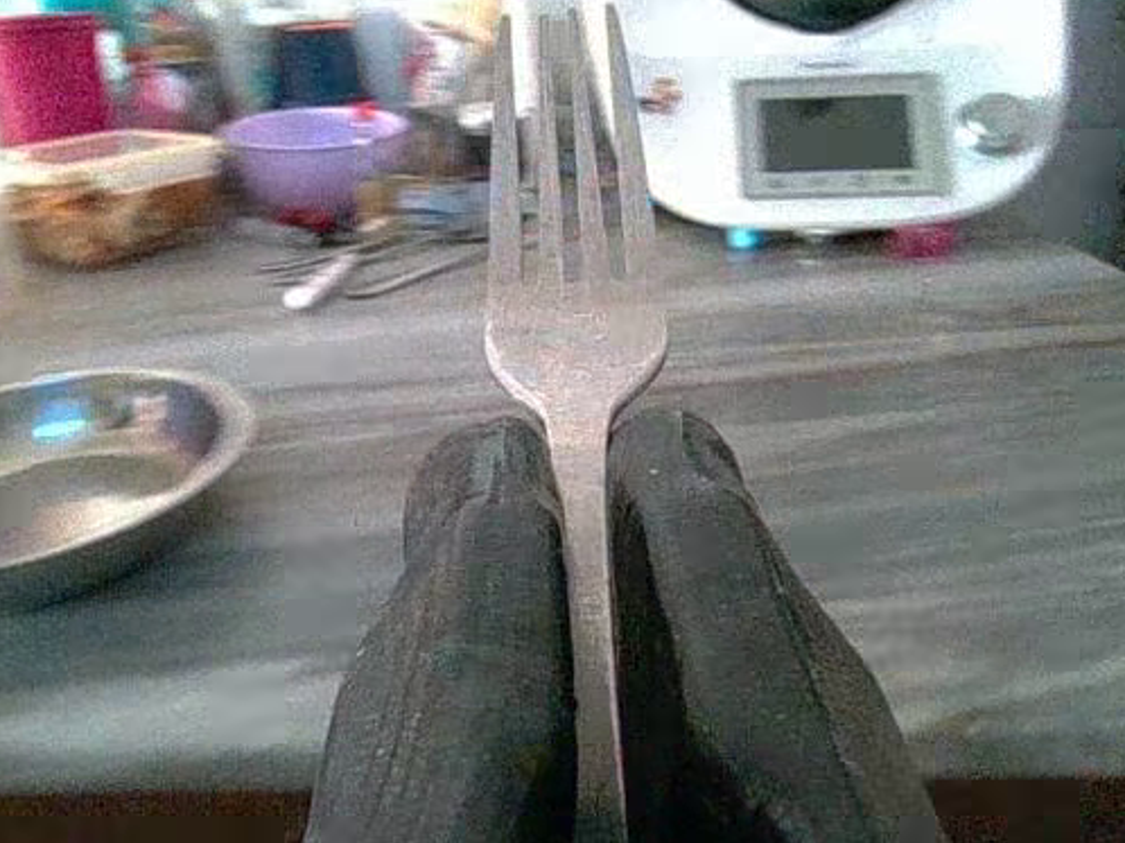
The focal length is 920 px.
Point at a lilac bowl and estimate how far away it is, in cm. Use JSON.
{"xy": [324, 152], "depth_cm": 65.2}
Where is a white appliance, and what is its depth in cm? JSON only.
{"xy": [920, 111], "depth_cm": 55.7}
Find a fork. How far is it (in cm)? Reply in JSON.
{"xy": [574, 344], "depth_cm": 11.3}
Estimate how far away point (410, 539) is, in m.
0.089
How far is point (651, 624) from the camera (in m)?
0.069
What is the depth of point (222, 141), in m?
0.665
